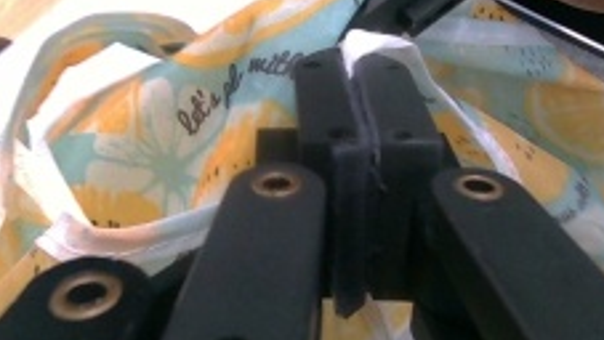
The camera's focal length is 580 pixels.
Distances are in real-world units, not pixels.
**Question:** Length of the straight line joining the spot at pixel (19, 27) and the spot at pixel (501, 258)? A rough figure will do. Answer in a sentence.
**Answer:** Taking depth into account, the spot at pixel (19, 27) and the spot at pixel (501, 258) are 19 inches apart.

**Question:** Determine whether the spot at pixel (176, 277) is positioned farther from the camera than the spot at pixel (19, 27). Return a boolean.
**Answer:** False

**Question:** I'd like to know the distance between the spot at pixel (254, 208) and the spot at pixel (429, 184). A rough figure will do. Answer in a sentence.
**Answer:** As the crow flies, the spot at pixel (254, 208) to the spot at pixel (429, 184) is 1 inch.

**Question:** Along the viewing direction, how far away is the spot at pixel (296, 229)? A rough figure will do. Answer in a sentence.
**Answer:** The depth of the spot at pixel (296, 229) is 3 inches.

